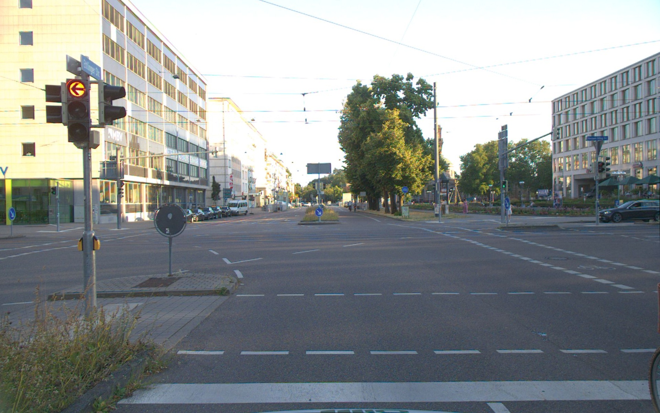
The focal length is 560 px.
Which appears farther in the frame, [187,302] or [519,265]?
[519,265]

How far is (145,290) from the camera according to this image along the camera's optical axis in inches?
382

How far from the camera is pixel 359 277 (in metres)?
12.0

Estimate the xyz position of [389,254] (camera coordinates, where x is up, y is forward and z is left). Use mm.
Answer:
(-1492, 16832, -1650)

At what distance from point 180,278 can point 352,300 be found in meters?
3.91

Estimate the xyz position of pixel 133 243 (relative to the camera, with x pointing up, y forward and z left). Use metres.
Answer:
(-1.64, 23.51, 8.53)

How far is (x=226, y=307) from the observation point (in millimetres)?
8634

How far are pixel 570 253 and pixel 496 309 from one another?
30.1 feet

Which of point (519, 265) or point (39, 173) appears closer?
point (519, 265)

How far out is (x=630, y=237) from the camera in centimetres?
2075

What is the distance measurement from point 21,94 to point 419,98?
1683 inches

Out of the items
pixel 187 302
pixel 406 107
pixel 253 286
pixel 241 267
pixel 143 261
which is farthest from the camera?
pixel 406 107

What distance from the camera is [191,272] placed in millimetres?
13335

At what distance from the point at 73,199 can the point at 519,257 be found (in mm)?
47859

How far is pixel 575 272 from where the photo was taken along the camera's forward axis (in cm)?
1277

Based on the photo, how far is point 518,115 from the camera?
26.3 m

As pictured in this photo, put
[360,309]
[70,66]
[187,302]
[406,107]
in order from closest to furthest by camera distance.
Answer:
[70,66] < [360,309] < [187,302] < [406,107]

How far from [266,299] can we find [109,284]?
132 inches

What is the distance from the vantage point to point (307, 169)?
1822 inches

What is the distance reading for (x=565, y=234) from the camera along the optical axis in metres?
22.5

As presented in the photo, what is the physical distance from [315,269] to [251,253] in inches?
172

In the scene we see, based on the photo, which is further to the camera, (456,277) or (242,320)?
(456,277)

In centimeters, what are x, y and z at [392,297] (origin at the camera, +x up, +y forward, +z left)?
(-154, 955, -98)
